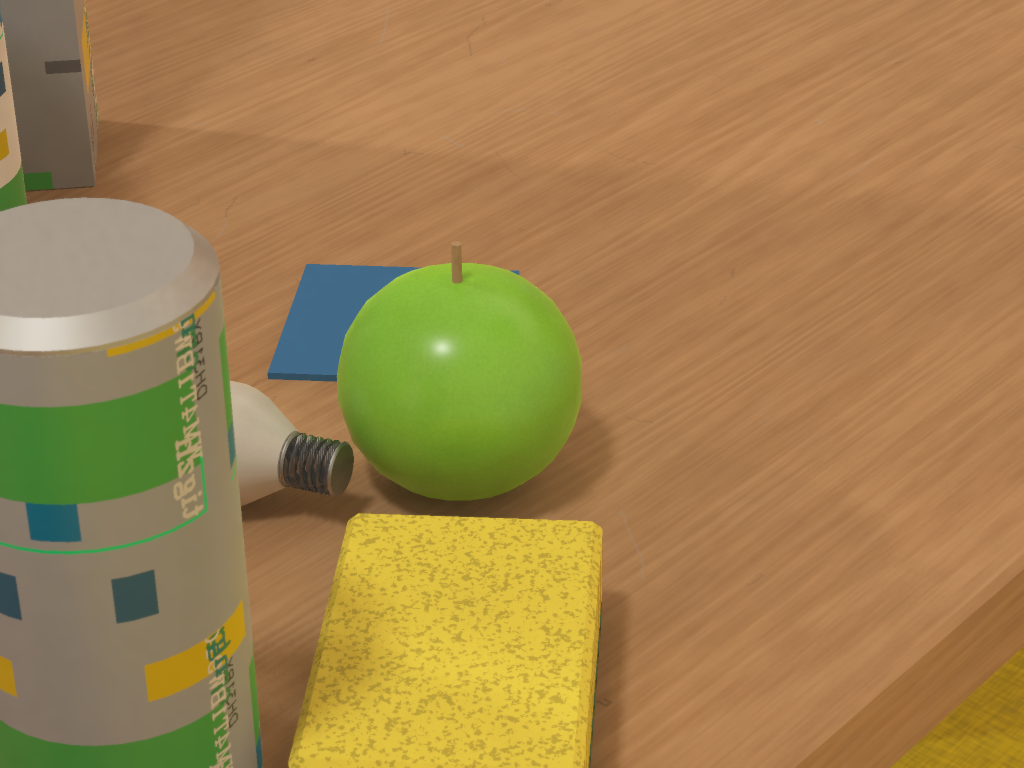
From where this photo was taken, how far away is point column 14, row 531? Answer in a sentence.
It's 0.404 m away.
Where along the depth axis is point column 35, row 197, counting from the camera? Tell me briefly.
0.726 m or so.
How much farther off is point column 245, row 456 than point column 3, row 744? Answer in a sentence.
Depth difference is 0.121 m.
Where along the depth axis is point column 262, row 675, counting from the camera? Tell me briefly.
Maybe 0.518 m.
